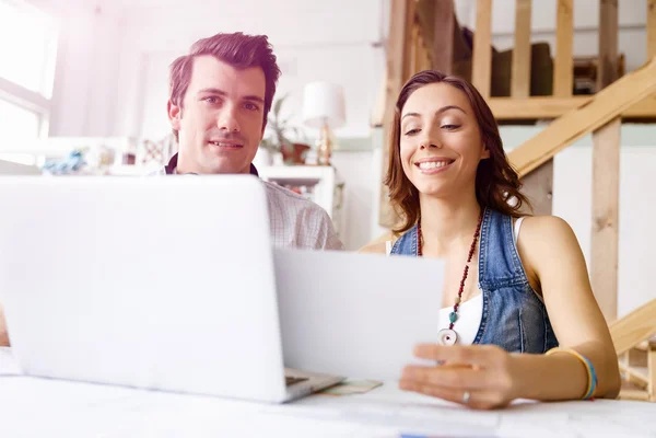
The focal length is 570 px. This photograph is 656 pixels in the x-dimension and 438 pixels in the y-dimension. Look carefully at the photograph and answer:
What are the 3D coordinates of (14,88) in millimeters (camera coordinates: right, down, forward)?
(-2348, -980, 4305)

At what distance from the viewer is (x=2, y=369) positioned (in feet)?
2.12

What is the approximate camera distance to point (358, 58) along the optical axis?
4598 mm

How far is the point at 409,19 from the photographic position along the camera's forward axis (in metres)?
2.22

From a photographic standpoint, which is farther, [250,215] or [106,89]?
[106,89]

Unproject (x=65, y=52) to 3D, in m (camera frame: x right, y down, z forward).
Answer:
(-2.20, -1.40, 4.81)

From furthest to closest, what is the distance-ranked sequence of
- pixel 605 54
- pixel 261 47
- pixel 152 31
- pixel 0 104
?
pixel 152 31 → pixel 0 104 → pixel 605 54 → pixel 261 47

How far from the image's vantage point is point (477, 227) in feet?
3.91

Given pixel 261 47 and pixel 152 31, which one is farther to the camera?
pixel 152 31

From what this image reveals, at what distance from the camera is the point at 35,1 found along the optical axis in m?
4.43

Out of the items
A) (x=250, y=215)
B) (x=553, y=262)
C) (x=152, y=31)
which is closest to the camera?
(x=250, y=215)

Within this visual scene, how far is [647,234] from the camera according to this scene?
3057 millimetres

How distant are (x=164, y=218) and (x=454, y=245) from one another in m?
0.79

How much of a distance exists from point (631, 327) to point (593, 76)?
3.14 m

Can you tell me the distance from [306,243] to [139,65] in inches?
164

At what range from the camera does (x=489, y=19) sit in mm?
2326

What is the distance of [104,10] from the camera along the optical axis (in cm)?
501

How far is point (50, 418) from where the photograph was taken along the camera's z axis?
1.50 feet

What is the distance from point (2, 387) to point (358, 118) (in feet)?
13.1

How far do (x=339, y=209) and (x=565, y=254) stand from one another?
2.87m

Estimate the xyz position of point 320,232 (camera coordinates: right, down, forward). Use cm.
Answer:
(-2, 3, 138)

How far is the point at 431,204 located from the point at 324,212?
0.32 meters

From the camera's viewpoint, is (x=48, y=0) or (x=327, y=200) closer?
(x=327, y=200)
